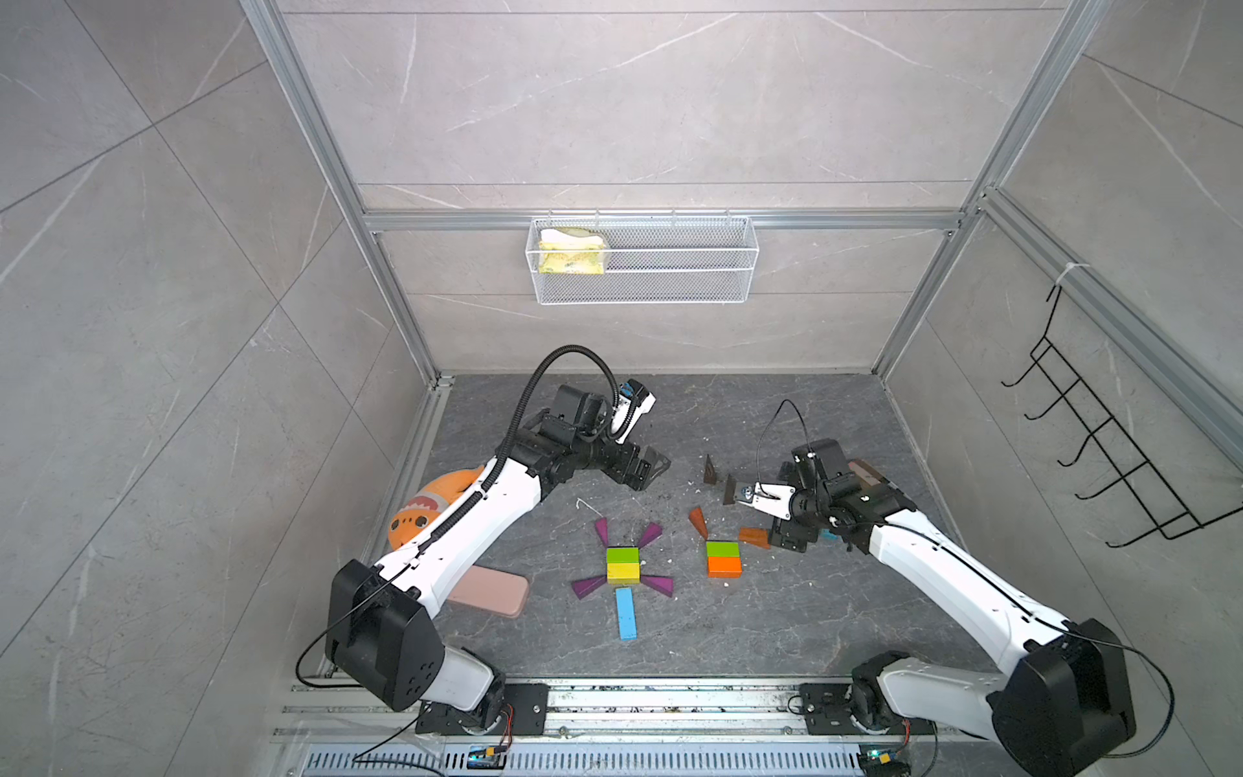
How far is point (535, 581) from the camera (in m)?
0.89
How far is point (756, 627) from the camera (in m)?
0.83
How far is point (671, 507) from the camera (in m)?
0.99
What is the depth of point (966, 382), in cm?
97.5
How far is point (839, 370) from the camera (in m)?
1.27
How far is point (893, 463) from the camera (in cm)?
105.8
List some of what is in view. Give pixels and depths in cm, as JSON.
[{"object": "yellow block", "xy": [616, 574], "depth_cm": 86.4}, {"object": "orange block", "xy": [727, 568], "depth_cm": 87.7}, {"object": "purple wedge", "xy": [582, 586], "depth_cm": 86.0}, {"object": "purple wedge", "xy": [653, 531], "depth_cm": 93.2}, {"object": "purple wedge", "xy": [664, 585], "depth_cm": 85.9}]
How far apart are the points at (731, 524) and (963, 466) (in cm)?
50.0
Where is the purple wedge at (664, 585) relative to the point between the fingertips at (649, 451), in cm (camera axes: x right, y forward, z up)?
3.1, 6.8, -25.0
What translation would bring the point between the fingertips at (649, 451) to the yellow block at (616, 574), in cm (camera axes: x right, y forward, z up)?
-5.7, 7.3, -23.0
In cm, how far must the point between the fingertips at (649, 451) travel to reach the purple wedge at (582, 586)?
28.7
